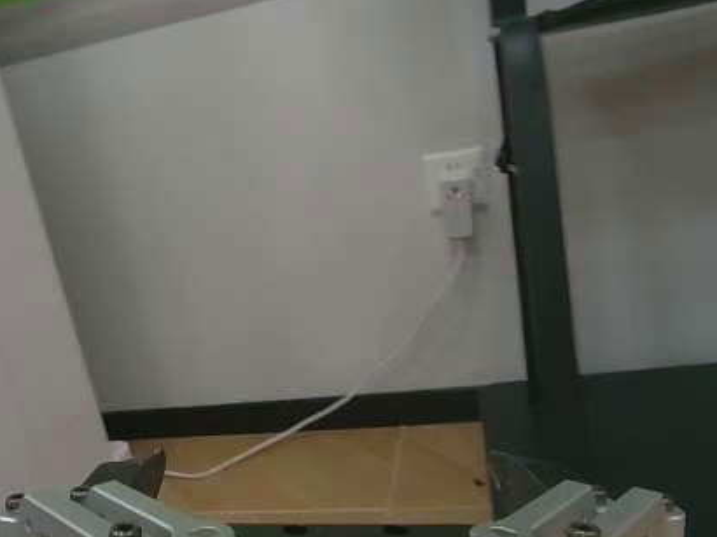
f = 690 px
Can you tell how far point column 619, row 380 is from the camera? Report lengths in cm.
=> 99.1 cm
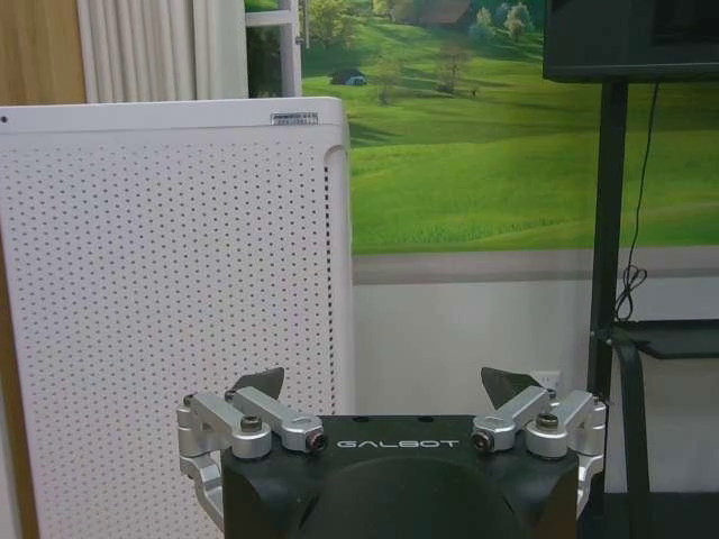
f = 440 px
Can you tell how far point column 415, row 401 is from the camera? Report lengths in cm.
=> 125.5 cm
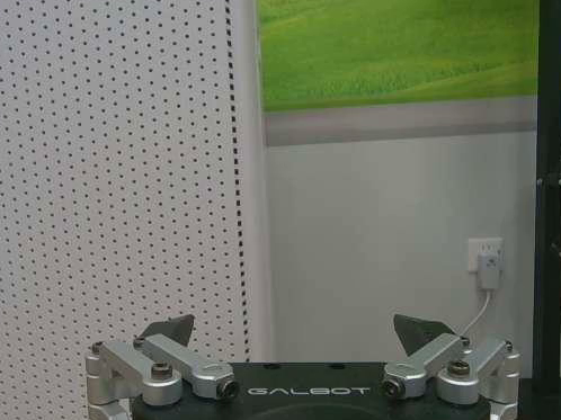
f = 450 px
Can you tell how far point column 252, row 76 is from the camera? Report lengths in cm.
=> 61.2 cm
